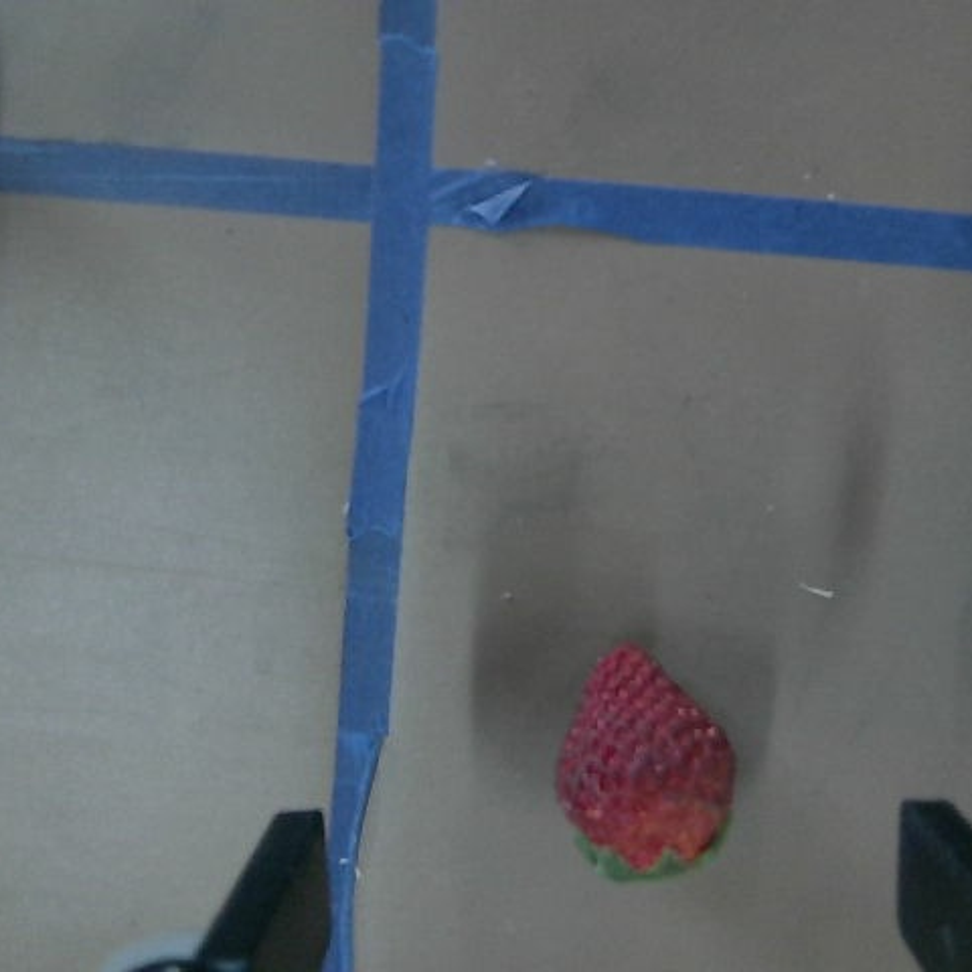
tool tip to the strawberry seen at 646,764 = 1.4 centimeters
